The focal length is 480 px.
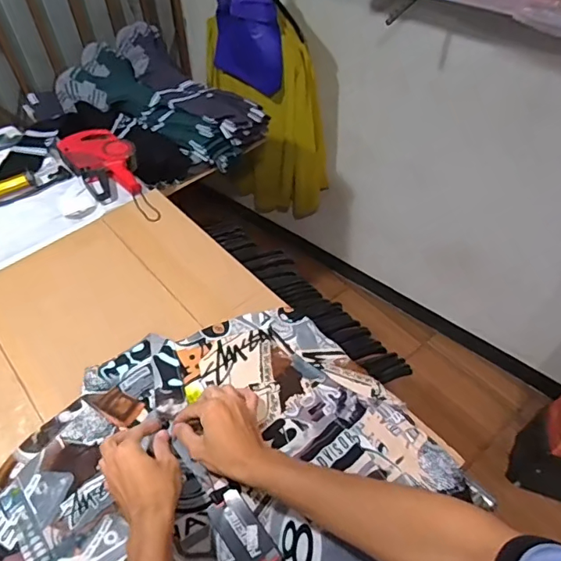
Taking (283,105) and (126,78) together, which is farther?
(283,105)

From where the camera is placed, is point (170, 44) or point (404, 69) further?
point (170, 44)

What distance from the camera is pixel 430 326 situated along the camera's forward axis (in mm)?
1847

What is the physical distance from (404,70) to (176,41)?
1.148 metres

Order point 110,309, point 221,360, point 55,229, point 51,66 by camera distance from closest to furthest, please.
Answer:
1. point 221,360
2. point 110,309
3. point 55,229
4. point 51,66

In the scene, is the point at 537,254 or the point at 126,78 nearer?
the point at 126,78

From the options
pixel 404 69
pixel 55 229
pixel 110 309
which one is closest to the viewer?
pixel 110 309

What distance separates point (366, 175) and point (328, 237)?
12.58 inches

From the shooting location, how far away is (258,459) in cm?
54.3

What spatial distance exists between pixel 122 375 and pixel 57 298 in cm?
20.9

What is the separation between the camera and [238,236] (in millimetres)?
1326

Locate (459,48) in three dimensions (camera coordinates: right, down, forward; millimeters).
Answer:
(491, -640, 1318)

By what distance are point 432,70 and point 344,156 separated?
0.445 metres

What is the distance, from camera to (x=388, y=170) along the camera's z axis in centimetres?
169.8

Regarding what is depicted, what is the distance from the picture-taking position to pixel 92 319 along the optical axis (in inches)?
30.11

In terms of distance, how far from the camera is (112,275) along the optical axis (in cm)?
82.4

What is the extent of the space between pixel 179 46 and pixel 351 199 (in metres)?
1.070

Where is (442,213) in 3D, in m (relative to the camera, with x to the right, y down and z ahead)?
(0.557, -0.230, 1.646)

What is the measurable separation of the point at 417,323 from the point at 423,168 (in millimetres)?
591

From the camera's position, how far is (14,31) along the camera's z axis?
180.7 cm

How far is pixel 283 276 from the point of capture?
3.908ft

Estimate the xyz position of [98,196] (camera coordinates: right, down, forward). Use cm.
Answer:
(-36.4, -16.8, 95.6)

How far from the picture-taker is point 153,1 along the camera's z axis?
79.32 inches
